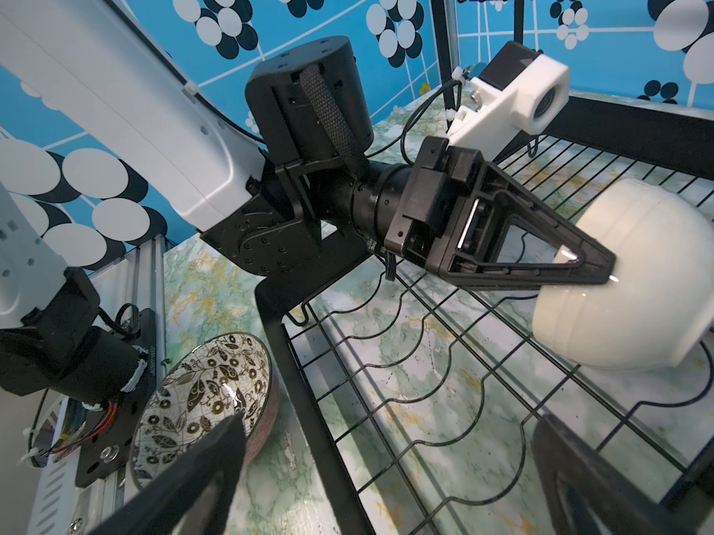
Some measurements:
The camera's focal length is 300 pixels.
Between the spot at pixel (316, 516) and the spot at pixel (216, 414), the one that comes first in depth is the spot at pixel (316, 516).
The z-distance from the camera to the spot at pixel (56, 514) is 29.3 cm.
The spot at pixel (450, 160) is at a depth of 16.6 cm.
The camera sees the spot at pixel (615, 167) at a depth of 31.4 cm.
The camera is separated from the spot at pixel (425, 41) by 66.1 cm.
The depth of the spot at pixel (429, 297) is 29.8 cm.
The segment joining the spot at pixel (425, 41) and the spot at pixel (450, 160) has a length of 66.1 cm.
The distance of the spot at pixel (316, 516) from the spot at pixel (216, 414) is about 13.5 cm.
